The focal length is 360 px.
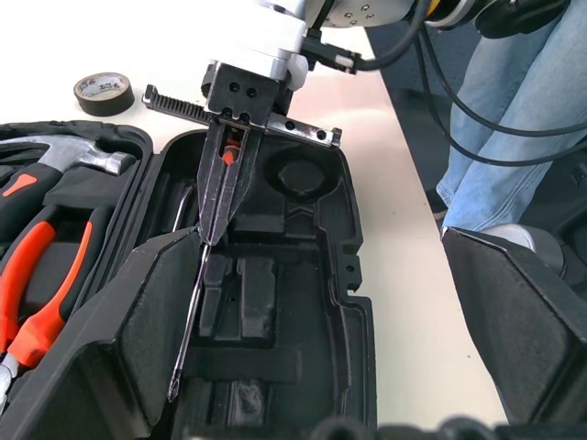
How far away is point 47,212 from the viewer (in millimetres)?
236

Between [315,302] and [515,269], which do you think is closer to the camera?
[515,269]

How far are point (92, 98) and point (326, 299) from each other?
0.955 ft

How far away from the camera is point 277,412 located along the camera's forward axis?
0.18 meters

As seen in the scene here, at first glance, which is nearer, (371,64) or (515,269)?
(515,269)

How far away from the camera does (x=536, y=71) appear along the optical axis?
66.5 centimetres

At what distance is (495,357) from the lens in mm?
78

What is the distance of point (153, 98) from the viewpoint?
208 mm

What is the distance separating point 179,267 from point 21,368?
154mm

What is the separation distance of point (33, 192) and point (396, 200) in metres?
0.26

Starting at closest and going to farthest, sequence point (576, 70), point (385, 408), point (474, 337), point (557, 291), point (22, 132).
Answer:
point (557, 291)
point (474, 337)
point (385, 408)
point (22, 132)
point (576, 70)

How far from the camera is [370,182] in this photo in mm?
299

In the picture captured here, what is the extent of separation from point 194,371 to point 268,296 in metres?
0.06

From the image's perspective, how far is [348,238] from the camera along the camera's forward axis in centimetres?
22.9

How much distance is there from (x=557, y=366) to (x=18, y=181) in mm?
304

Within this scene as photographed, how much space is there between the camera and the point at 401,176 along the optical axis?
30.5 cm

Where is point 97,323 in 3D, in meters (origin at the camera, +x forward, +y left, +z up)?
(0.060, 0.033, -0.017)

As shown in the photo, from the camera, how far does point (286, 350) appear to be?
202mm

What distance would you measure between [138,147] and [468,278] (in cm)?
26.3

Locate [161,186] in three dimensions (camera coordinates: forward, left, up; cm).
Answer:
(25.4, 9.2, 2.5)

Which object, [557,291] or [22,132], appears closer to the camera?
[557,291]

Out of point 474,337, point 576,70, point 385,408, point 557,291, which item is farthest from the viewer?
point 576,70

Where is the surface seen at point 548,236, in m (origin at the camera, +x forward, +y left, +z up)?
(0.376, -0.269, -0.015)
